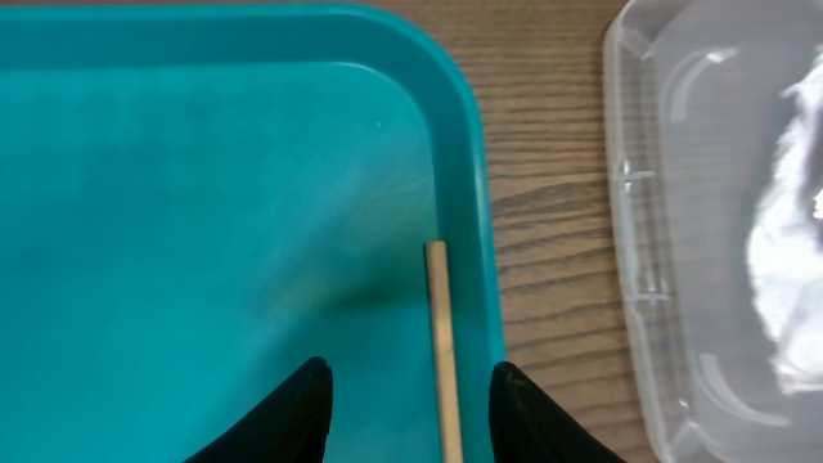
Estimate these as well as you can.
For a straight-on approach to the teal tray at pixel <193, 193>, shift the end effector 8 centimeters to the left and 2 centimeters up.
Looking down the gripper's axis, the fingertips are behind the teal tray at pixel <193, 193> by 7 centimeters.
